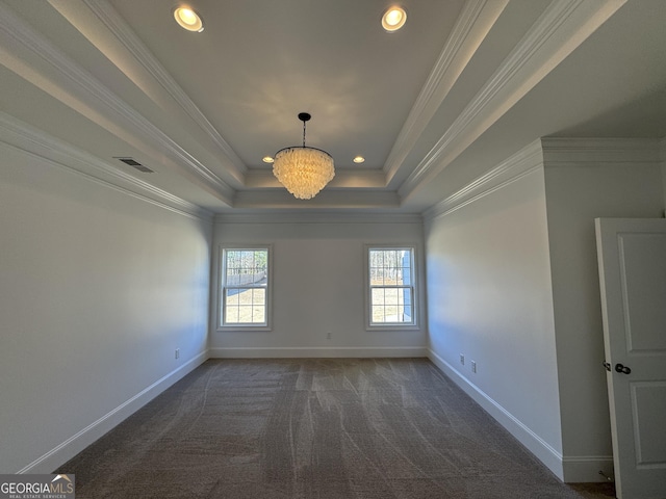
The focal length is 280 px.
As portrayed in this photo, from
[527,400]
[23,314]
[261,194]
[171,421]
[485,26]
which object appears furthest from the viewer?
[261,194]

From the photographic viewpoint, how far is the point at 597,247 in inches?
82.7

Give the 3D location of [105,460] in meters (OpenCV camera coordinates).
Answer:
(-1.92, 1.78, 2.34)

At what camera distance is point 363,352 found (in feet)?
16.6

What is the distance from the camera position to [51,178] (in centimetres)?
223

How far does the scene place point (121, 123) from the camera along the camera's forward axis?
2.10 metres

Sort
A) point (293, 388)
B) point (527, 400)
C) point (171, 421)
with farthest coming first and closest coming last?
point (293, 388), point (171, 421), point (527, 400)

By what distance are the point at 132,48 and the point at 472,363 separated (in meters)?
4.37

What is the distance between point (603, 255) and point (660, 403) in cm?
110

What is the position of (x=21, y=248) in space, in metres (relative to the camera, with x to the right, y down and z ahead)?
(-2.26, 0.00, 2.01)

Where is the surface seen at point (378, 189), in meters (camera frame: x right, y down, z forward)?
(0.74, -0.98, 4.56)

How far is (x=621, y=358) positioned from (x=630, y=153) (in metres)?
1.61

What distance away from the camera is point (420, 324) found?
5.17 meters

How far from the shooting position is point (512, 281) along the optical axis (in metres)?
2.71

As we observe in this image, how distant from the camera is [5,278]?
192 cm

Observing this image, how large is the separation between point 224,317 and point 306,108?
410 cm

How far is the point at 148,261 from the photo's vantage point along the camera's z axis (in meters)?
3.44

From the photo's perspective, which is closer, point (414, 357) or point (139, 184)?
point (139, 184)

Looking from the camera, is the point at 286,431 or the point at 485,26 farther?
the point at 286,431

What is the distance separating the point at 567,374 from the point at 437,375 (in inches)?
88.3

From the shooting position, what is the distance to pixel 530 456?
238 centimetres

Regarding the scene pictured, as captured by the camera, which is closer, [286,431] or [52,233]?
[52,233]

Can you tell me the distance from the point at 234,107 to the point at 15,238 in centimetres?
192
